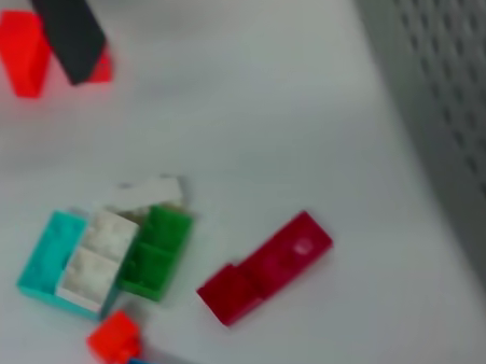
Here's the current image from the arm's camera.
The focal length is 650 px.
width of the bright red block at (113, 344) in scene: 1.6 cm
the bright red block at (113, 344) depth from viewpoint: 21.1 cm
